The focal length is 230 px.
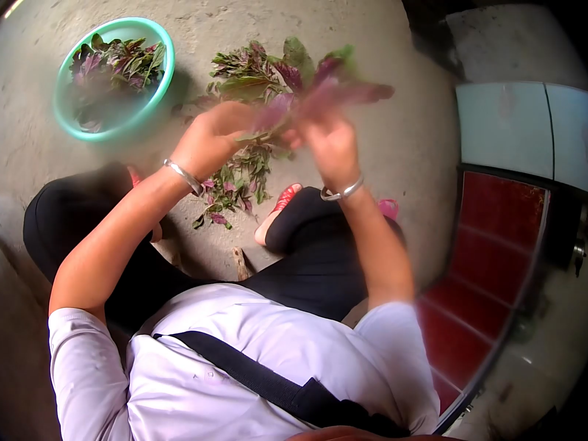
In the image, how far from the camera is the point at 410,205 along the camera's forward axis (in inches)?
41.88

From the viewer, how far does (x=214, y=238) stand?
2.190ft

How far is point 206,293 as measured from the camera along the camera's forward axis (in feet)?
1.009

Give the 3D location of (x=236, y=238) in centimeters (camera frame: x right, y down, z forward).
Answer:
(-18.2, 5.8, 70.0)

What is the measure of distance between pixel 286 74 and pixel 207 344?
28.6 centimetres

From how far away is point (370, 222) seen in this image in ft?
0.927

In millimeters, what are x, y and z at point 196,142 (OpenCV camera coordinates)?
(-96, -79, 201)

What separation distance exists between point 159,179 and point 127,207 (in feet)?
0.137

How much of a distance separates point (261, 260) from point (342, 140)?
1.947 ft

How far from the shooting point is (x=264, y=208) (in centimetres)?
71.3

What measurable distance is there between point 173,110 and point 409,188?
3.499ft

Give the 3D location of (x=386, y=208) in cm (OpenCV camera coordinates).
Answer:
(40.2, -5.1, 92.0)

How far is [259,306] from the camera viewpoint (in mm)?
260

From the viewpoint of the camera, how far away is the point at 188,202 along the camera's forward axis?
0.603 m

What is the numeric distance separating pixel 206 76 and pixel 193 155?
50.1 centimetres

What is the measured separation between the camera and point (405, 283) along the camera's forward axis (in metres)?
0.312

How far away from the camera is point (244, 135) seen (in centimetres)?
22.6
